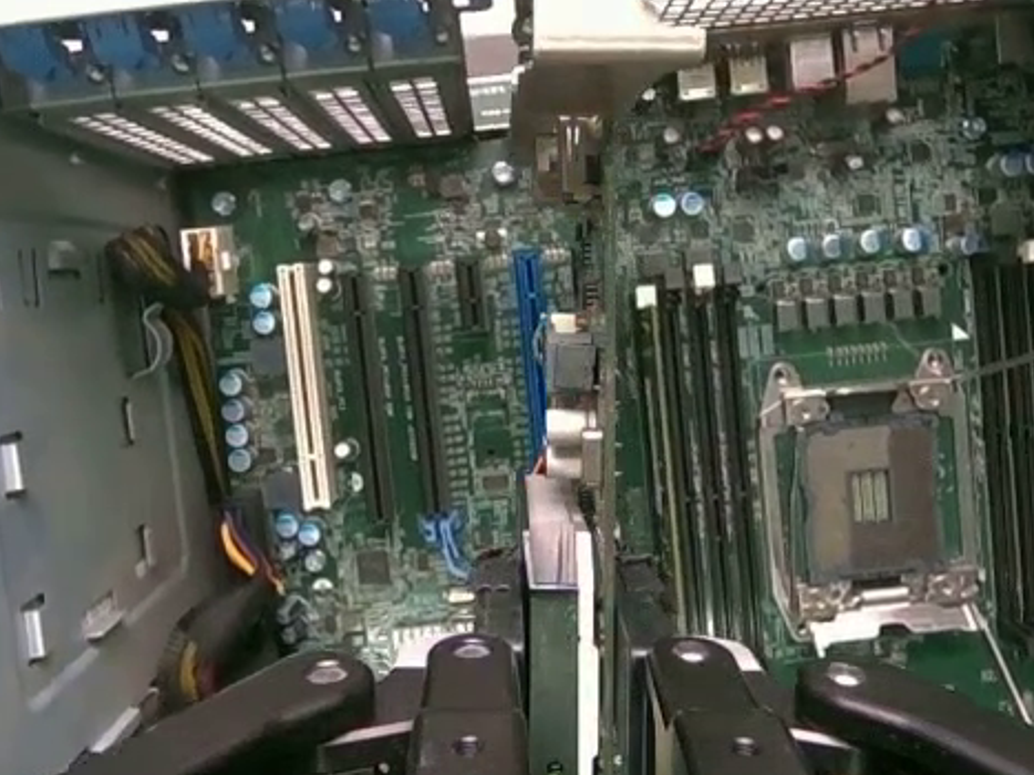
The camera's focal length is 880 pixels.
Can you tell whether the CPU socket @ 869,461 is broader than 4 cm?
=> yes
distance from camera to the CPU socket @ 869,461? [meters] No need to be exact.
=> Looking through the camera, the CPU socket @ 869,461 is about 0.31 m away.
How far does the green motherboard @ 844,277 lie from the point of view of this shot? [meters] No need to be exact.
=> The green motherboard @ 844,277 has a depth from the camera of 0.31 m.
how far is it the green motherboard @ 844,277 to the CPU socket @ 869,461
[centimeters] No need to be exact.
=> The green motherboard @ 844,277 and the CPU socket @ 869,461 sit about 7 cm from each other.
